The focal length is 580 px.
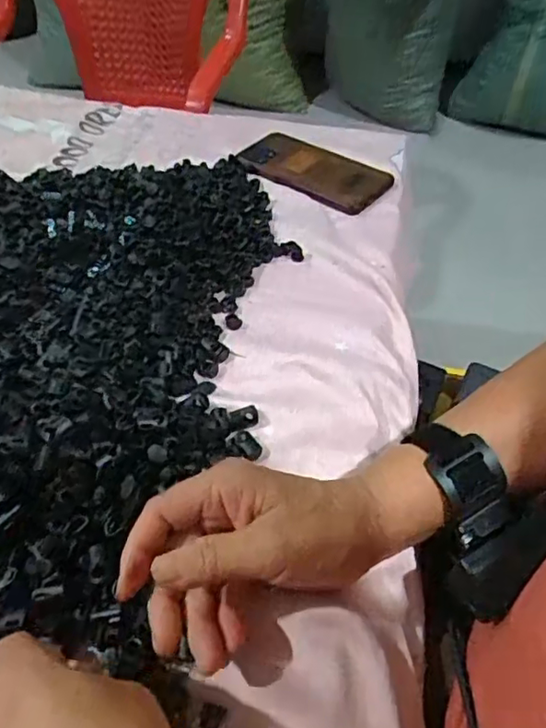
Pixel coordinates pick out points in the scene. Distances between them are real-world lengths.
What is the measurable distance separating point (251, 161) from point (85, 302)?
26.2cm

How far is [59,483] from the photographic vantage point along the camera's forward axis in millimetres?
337

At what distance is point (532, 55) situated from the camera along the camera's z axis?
1.568 metres

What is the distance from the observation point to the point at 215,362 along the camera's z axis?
435 millimetres

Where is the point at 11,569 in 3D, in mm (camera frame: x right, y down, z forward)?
(-148, 116, 332)

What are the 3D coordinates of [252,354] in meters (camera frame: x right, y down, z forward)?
(-0.015, -0.008, 0.440)

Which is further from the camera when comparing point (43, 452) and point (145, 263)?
point (145, 263)

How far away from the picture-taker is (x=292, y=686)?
29.8 cm

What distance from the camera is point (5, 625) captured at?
0.304m

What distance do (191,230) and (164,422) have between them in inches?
7.82

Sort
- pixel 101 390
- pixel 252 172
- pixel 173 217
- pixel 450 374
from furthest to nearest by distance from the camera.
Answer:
pixel 450 374 > pixel 252 172 > pixel 173 217 > pixel 101 390

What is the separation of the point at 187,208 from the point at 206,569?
0.336 m

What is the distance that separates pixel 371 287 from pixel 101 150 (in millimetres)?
367

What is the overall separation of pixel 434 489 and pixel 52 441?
0.223m

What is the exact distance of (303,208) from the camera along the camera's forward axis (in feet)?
1.851

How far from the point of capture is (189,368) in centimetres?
42.6

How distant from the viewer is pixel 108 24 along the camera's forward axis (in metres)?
1.009

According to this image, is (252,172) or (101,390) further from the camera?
(252,172)

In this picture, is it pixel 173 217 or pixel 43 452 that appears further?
pixel 173 217

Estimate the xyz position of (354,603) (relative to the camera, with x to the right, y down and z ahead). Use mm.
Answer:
(44, 129, 317)

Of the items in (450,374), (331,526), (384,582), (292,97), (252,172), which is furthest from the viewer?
(292,97)

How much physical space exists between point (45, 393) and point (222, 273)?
18.5 centimetres

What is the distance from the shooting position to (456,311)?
1991 mm
